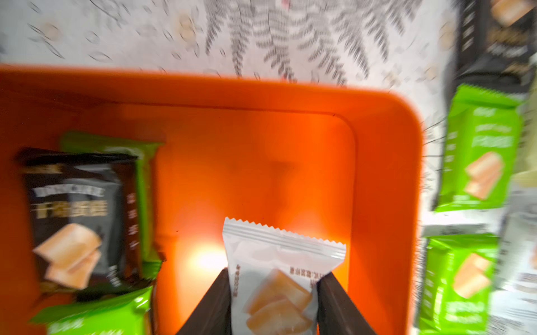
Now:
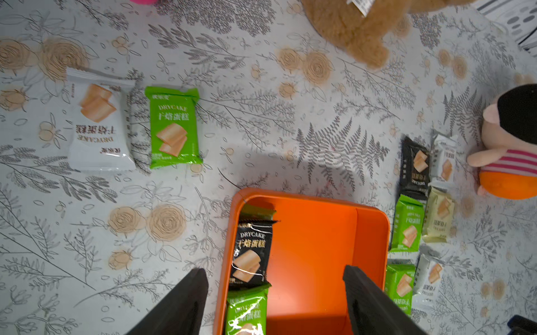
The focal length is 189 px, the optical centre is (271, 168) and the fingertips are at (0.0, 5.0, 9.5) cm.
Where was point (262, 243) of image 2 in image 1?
[99, 207]
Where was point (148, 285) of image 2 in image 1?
out of view
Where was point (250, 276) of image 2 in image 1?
[85, 278]
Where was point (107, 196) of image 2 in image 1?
out of view
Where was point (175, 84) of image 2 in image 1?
out of view
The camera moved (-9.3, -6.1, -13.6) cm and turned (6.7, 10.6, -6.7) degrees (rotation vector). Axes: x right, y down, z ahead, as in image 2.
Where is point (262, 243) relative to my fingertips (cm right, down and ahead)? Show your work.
In image 1: (99, 207)
Lens distortion: small
Corrected for the turn = (99, 207) rotated by (-6.7, -10.6, 6.7) degrees = (8, 214)
Parallax in x = 8 - 262 = -254 px
Pixels from centre = 8 - 271 = -263 px
Depth = (focal length * move right - pixels from centre * move ahead) / parallax = (189 * (-9.3) - (-263) * (-13.6)) / (-254) = (-1757.7 - 3576.8) / (-254) = -5334.5 / (-254) = 21.0 cm
Right of the camera ~ -1.0 cm
Down from the camera ~ 7.8 cm
From the fingertips = (right, down, depth) - fingertips = (-1.0, 7.8, 21.0) - (0.0, 5.0, 9.5) = (-1.0, 2.8, 11.5) cm
Would closing now pinch that exact spot? no
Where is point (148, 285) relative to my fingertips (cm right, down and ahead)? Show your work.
In image 1: out of view, so can't triangulate
Depth ~ 20.9 cm
Right of the camera ~ -13.7 cm
Down from the camera ~ 12.2 cm
From the fingertips = (right, down, depth) - fingertips = (-13.7, 12.2, 20.9) - (0.0, 5.0, 9.5) = (-13.7, 7.2, 11.4) cm
Would closing now pinch that exact spot? no
